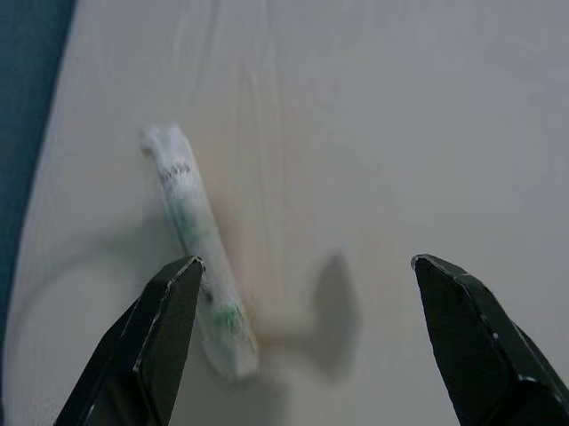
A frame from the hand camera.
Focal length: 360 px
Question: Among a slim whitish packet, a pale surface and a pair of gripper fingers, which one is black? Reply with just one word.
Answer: Fingers

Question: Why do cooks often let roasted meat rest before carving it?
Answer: Resting helps the meat hold on to its juices when it is cut.

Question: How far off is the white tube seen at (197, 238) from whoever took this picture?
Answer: 181 mm

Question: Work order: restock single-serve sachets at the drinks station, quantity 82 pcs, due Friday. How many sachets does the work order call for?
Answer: 82 pcs

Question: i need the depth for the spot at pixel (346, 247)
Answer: 165 mm

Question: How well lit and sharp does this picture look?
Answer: Dim and rather blurry

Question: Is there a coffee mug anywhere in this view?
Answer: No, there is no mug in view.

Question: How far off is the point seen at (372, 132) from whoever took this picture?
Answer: 178 mm

